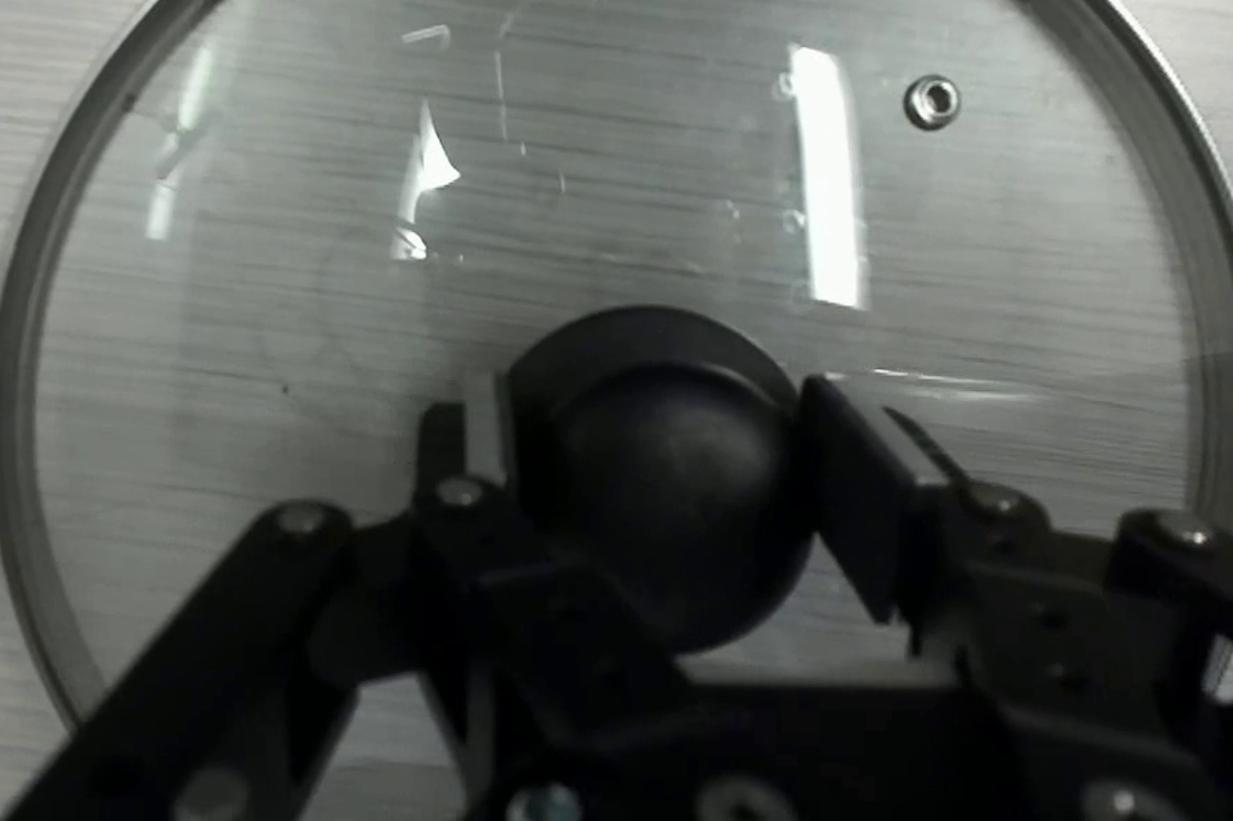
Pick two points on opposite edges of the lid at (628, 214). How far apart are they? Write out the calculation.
Real size ≈ 23.8 cm
Edge pixels: (0, 311), (1198, 126)
Size in pixels = √((1198 − 0)² + (311 − 126)²) = 1212 px
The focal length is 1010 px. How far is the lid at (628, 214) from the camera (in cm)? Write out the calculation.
Depth = focal length × real size / size in pixels = 1010 × 23.8 / 1212 = 19.8 cm
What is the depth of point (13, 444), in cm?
20.6
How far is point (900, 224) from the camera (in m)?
0.201
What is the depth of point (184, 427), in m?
0.206
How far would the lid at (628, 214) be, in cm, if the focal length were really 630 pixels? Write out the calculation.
Depth = focal length × real size / size in pixels = 630 × 23.8 / 1212 = 12.4 cm
